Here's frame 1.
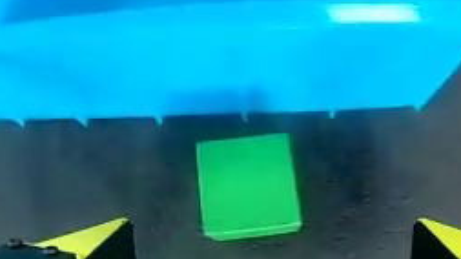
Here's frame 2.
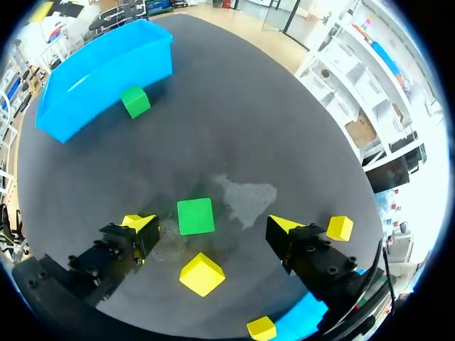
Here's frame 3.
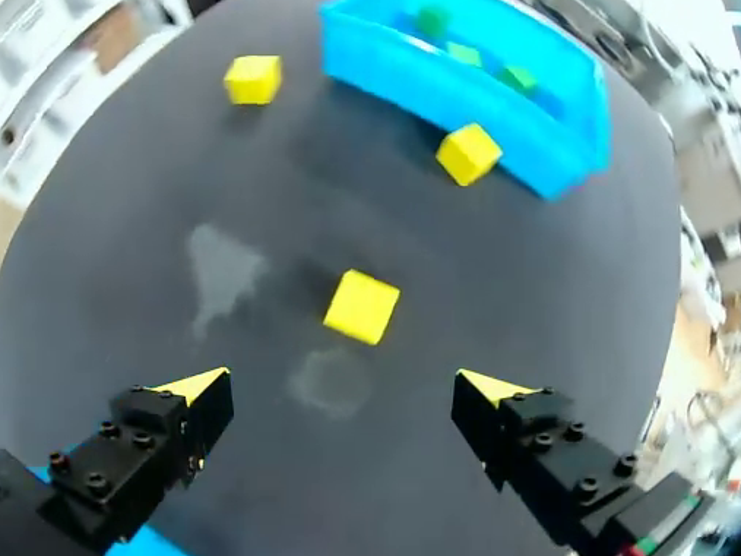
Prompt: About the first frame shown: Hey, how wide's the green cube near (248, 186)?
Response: 3.1 cm

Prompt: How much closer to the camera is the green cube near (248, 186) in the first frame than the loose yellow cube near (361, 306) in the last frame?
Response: 4.4 cm

